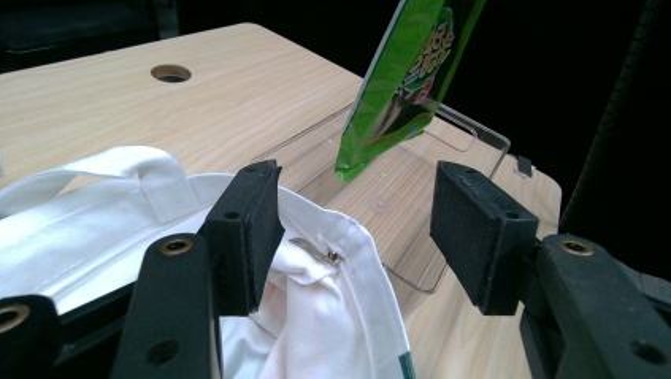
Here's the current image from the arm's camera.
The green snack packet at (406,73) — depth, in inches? 7.6 in
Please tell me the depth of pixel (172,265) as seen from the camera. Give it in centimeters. 6.6 cm
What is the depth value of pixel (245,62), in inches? 20.5 in
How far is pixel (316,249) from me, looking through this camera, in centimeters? 21.5 cm
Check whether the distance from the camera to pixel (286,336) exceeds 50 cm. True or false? false
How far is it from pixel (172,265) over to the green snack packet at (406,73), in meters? 0.165 m
